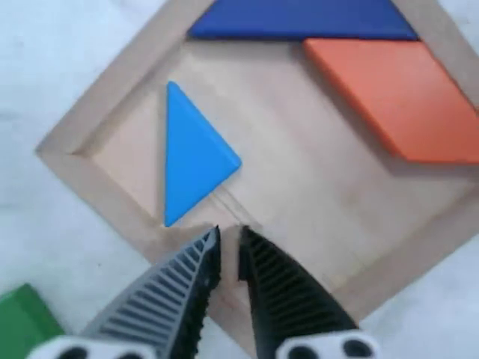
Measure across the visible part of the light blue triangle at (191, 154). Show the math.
True size ≈ 2.5 cm
Endpoints: (164, 153), (238, 156)
Apparent size = sqrt((238 - 164)^2 + (156 - 153)^2) = 74 px
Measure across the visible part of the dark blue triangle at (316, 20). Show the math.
True size ≈ 6.0 cm
Endpoints: (197, 20), (406, 20)
Apparent size = 406 - 197 = 209 px
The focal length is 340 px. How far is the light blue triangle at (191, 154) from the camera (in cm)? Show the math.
Distance from the camera = focal length * true size / apparent size = 340 * 2.5 / 74 = 11.5 cm
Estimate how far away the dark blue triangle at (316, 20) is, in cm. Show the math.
Distance from the camera = focal length * true size / apparent size = 340 * 6.0 / 209 = 9.8 cm
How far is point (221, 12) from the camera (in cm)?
9.9
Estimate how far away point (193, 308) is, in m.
0.091
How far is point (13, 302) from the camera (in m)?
0.125
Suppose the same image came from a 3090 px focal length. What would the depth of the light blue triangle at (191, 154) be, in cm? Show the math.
Distance from the camera = focal length * true size / apparent size = 3090 * 2.5 / 74 = 104.4 cm
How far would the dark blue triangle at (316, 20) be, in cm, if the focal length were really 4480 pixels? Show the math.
Distance from the camera = focal length * true size / apparent size = 4480 * 6.0 / 209 = 128.6 cm
